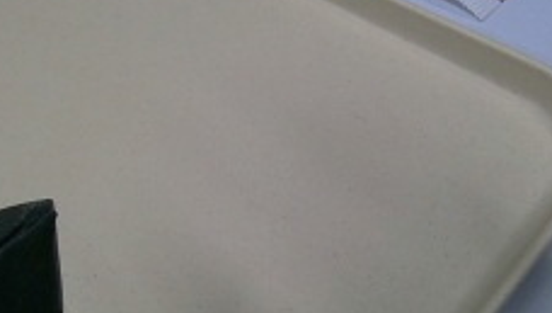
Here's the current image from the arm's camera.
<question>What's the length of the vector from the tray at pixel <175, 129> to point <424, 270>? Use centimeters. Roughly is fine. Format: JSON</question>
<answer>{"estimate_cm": 10}</answer>
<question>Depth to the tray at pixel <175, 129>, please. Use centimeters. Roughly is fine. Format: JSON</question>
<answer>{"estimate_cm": 19}</answer>
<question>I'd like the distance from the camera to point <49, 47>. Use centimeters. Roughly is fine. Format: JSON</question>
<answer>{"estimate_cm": 23}</answer>
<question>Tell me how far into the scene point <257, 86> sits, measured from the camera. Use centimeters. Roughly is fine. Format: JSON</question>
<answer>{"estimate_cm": 20}</answer>
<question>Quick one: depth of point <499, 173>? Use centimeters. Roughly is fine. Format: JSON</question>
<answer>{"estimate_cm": 16}</answer>
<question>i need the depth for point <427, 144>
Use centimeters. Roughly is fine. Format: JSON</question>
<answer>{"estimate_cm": 17}</answer>
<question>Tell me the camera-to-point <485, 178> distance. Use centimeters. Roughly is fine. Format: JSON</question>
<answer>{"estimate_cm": 16}</answer>
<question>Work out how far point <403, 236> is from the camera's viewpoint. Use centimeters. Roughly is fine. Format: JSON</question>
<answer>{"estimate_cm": 16}</answer>
